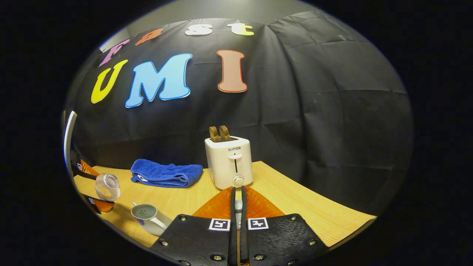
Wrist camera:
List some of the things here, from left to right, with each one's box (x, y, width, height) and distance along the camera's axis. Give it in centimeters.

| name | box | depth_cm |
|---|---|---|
| blue letter M | [125, 54, 67, 54] | 43.5 |
| blue towel | [130, 159, 73, 29] | 37.6 |
| white toaster | [204, 136, 49, 54] | 32.0 |

